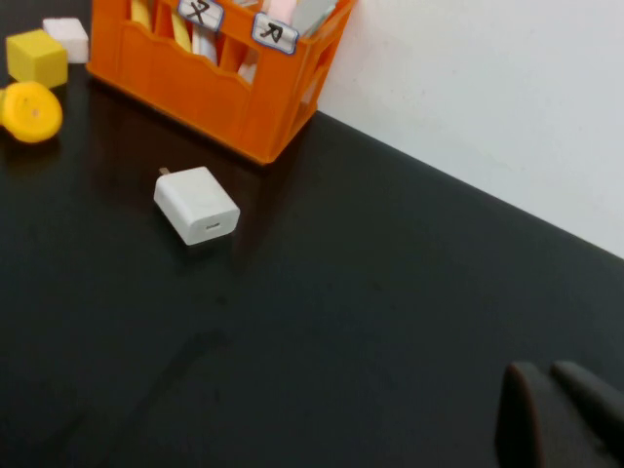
Query: How far is the point at (239, 301) from me, looking through this camera (cm)?
Result: 44.4 cm, roughly.
Query: Tell me if the point at (307, 235) is beyond 20 cm from the camera.
Result: yes
Query: What distance is the point at (254, 151) from the camera at (cm)?
Result: Estimated at 55.1 cm.
Query: Which is further into the scene, the point at (45, 350) or the point at (614, 259)?
Result: The point at (614, 259) is the more distant one.
